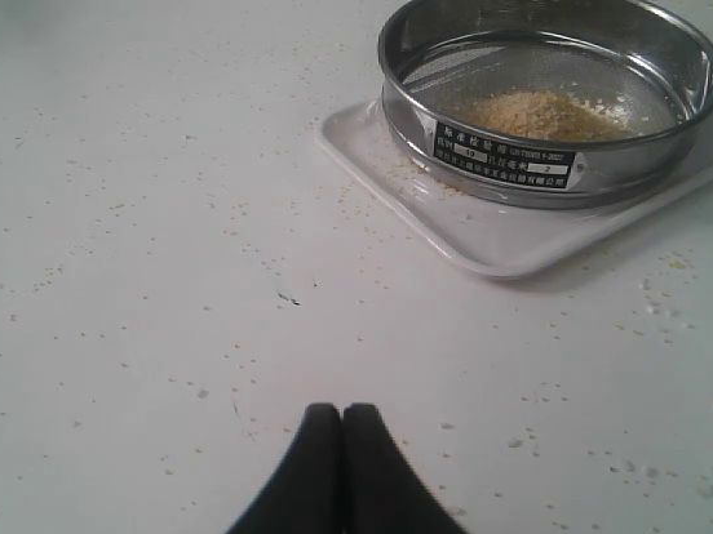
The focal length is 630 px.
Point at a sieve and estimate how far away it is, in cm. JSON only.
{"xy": [624, 57], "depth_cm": 44.1}
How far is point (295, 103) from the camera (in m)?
0.46
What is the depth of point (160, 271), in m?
0.34
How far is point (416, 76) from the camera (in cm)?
44.5
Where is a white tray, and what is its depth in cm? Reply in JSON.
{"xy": [492, 239], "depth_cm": 34.5}
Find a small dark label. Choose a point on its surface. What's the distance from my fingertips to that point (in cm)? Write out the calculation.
Where the fingertips would meet: pixel (339, 450), depth ~ 12.0 cm
Small dark label: pixel (486, 158), depth ~ 34.2 cm
Forward = object depth - fingertip depth = 34.2 - 12.0 = 22.2 cm
Right of the fingertips ~ 8.2 cm
Down from the fingertips ~ -9.8 cm
Total distance = sqrt(forward**2 + right**2 + down**2) = sqrt(22.2**2 + 8.2**2 + (-9.8)**2) = 25.6 cm
